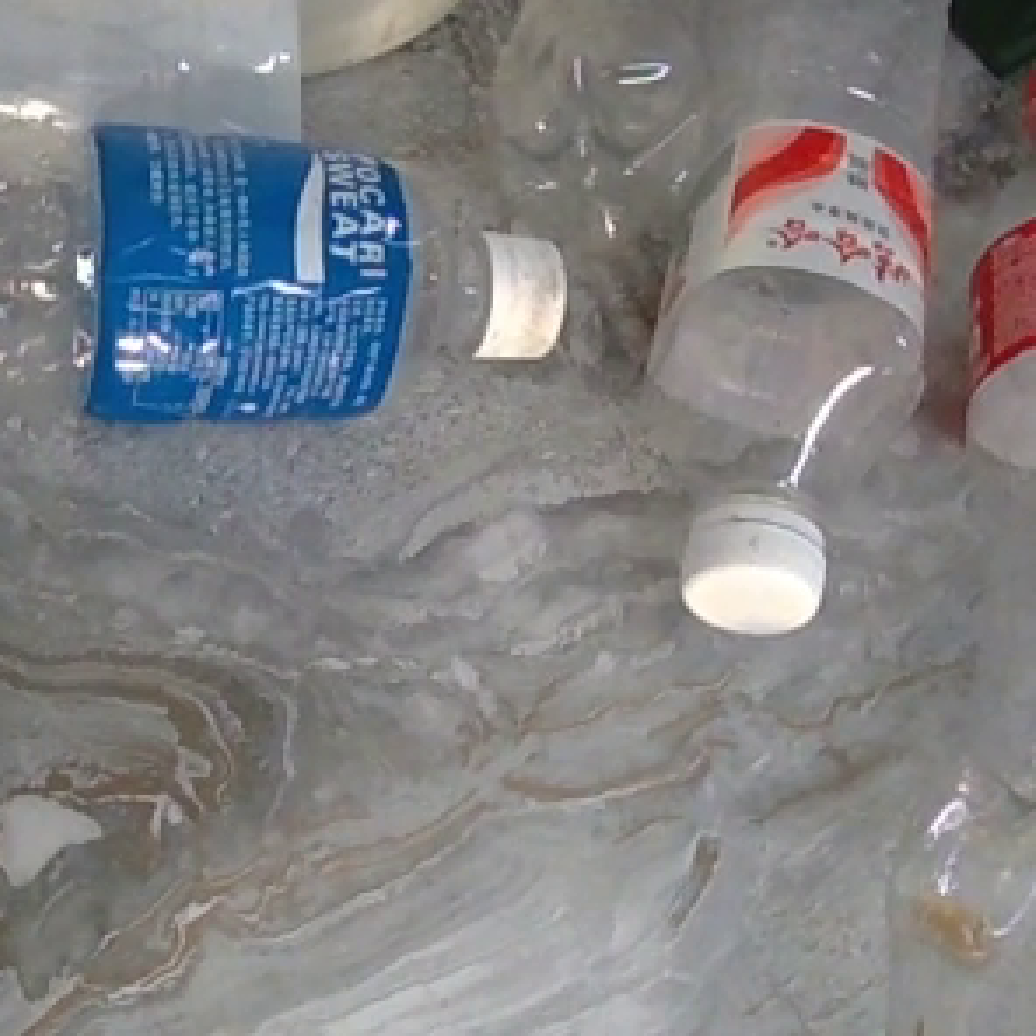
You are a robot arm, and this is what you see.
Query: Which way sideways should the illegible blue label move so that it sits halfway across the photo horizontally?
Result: Right.
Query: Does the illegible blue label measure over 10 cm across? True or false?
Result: False.
